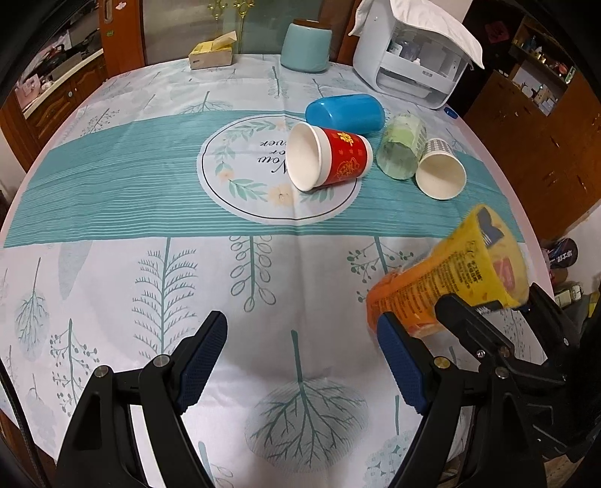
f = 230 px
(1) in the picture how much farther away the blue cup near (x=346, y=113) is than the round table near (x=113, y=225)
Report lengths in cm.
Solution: 7 centimeters
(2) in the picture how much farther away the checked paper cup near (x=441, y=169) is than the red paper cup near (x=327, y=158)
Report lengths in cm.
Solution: 6 centimeters
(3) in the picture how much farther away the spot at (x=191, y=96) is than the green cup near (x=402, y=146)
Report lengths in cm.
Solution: 7 centimeters
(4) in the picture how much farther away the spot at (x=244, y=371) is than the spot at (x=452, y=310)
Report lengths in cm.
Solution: 6 centimeters
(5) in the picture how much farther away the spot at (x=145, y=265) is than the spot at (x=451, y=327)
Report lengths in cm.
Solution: 8 centimeters
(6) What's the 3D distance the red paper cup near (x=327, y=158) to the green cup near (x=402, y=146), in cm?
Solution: 11 centimeters
